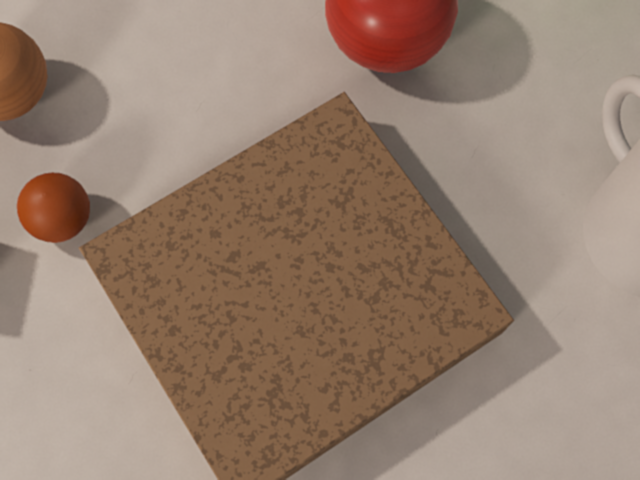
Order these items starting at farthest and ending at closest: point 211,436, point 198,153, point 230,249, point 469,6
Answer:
point 469,6, point 198,153, point 230,249, point 211,436

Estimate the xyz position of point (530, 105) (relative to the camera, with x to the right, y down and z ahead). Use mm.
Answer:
(130, -83, 544)

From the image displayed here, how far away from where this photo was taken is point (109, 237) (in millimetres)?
478

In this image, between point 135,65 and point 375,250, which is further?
point 135,65

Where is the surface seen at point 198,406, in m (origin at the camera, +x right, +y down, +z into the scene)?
(-0.062, 0.085, 0.450)

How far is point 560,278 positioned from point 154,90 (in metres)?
0.269

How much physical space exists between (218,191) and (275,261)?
0.169ft

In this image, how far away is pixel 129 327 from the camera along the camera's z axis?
0.463m

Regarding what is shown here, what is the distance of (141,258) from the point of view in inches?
18.69

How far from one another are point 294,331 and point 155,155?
0.147 m

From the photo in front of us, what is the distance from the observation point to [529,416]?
0.484 m

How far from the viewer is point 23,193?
0.485m

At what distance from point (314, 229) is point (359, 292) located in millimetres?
43

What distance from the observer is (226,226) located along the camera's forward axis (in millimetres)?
481

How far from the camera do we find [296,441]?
0.445m

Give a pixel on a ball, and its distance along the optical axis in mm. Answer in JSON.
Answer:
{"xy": [53, 207], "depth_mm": 479}

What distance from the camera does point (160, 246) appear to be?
0.477m

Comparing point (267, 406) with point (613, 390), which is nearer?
point (267, 406)
